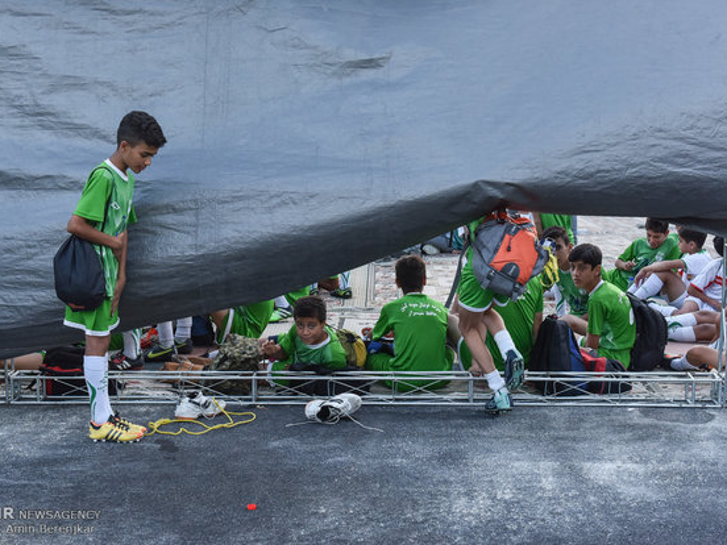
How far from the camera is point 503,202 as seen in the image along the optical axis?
4.63m

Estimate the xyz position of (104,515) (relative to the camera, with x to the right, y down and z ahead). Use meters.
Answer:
(-1.33, 1.25, 4.66)

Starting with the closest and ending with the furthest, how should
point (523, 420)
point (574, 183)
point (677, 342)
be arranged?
1. point (574, 183)
2. point (523, 420)
3. point (677, 342)

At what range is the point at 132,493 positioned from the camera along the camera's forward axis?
193 inches

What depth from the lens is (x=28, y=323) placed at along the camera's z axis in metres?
5.02

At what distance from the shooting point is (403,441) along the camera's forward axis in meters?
5.63

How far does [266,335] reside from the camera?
27.1ft

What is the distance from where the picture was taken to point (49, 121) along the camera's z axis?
4.98m

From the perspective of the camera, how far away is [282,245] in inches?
186

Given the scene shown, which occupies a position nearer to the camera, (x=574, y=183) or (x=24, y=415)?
(x=574, y=183)

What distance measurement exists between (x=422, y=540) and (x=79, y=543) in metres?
1.66

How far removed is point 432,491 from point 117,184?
2.37 m

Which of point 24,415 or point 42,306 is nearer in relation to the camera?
point 42,306

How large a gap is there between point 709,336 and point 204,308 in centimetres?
469

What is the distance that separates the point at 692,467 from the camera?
5244 mm

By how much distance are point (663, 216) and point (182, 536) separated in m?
2.94

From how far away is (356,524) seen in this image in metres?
4.61

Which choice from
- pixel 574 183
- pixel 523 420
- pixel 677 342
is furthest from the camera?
pixel 677 342

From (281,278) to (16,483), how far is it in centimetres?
188

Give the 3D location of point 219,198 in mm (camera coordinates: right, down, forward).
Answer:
(-761, -392, 4775)

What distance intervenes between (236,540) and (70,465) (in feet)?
4.48

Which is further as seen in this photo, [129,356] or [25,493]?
[129,356]

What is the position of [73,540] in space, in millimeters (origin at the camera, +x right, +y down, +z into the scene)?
(-1416, 1307, 4414)
